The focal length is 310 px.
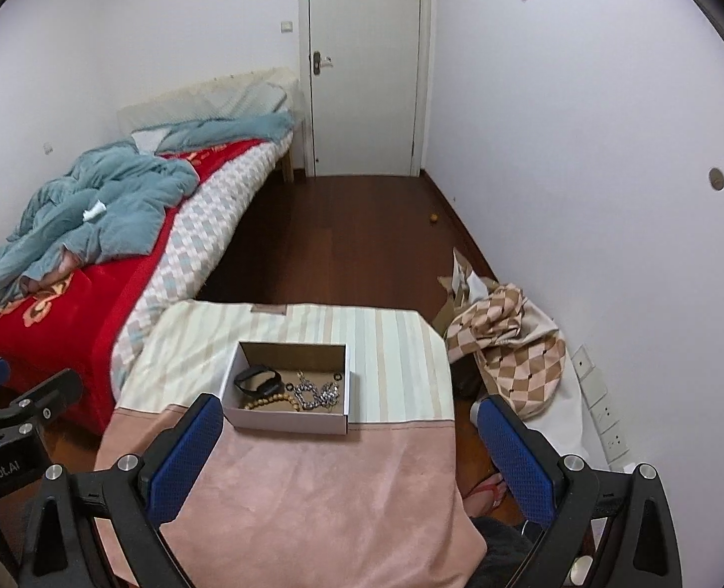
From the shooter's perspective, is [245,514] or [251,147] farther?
[251,147]

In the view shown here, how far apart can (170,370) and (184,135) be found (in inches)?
77.12

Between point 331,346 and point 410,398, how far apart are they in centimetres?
15.4

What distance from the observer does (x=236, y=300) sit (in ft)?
4.188

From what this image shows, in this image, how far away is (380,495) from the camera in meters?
0.355

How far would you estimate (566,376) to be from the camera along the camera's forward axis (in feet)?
2.434

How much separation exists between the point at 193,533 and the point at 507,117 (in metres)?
1.565

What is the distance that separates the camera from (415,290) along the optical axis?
137.5 cm

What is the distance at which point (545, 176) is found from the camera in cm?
86.9

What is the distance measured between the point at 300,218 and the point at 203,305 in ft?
4.380

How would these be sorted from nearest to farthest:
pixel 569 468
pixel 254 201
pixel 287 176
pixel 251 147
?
1. pixel 569 468
2. pixel 251 147
3. pixel 254 201
4. pixel 287 176

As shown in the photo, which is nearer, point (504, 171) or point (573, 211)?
point (573, 211)

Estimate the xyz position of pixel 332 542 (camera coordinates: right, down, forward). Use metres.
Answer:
(-0.035, 0.321, 0.300)

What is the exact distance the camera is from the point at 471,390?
2.945ft

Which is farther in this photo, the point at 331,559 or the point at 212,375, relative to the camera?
the point at 212,375

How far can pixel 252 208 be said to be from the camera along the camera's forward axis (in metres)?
1.947

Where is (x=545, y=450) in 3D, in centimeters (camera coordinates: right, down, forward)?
(5.7, 4.6, 7.2)

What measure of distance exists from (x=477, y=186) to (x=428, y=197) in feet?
2.328

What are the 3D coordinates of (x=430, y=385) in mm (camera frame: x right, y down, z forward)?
(115, 152, 491)

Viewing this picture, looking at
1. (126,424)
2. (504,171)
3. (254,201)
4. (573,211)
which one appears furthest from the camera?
(254,201)

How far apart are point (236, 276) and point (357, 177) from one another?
4.745 feet

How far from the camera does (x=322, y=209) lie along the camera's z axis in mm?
1945

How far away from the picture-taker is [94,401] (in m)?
0.456
